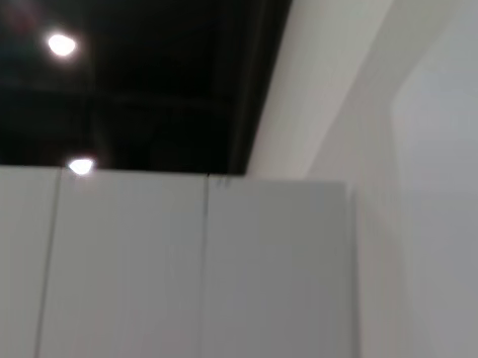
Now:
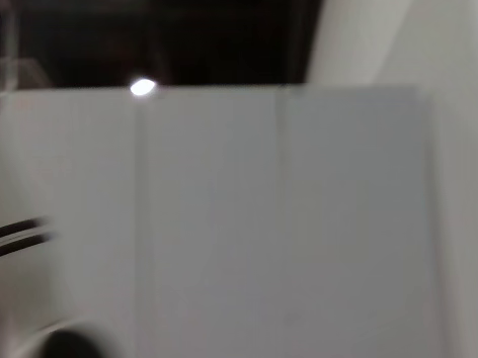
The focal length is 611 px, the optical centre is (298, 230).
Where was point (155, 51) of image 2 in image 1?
[97, 132]
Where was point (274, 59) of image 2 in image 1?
[218, 147]
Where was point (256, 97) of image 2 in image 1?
[182, 184]
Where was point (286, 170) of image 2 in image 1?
[207, 260]
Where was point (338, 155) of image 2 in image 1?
[263, 246]
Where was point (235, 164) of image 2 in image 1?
[154, 251]
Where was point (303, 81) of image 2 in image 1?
[244, 170]
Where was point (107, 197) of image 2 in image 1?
[11, 282]
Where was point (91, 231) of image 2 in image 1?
out of view
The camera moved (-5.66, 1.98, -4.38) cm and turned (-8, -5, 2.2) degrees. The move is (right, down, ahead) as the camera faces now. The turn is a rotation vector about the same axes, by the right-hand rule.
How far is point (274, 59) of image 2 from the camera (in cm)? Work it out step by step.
Same point in image 1: (218, 147)
Lens distortion: small
Without the rotation = (218, 147) rotated by (8, 5, -2.2) degrees = (265, 61)
Shift in x = 265 - 274 = -9 px, too small to triangulate
Depth by eye ≈ 373.0 cm
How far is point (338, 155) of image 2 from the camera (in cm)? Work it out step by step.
Same point in image 1: (263, 246)
Lens distortion: small
Without the rotation = (263, 246) rotated by (8, 5, -2.2) degrees = (315, 161)
Shift in x = 315 - 338 = -23 px
Pixels from centre = 315 - 298 = 17 px
Depth = (focal length · move right - pixels from centre · move ahead) / shift = (611 · (-5.66) - 17 · (-4.38)) / (-23) = (-3458.26 - (-74.46)) / (-23) = -3383.8 / (-23) = 147.1 cm
